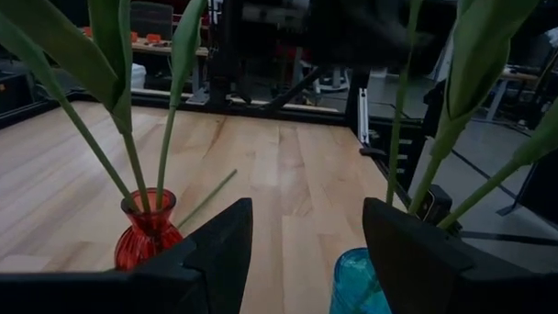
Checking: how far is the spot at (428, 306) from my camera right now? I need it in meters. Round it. Around 0.07 m.
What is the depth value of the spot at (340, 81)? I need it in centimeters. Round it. Around 307 cm.
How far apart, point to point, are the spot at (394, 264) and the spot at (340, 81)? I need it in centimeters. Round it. Around 316 cm.
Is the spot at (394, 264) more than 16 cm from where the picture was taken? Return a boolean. False
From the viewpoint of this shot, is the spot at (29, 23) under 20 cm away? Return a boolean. True
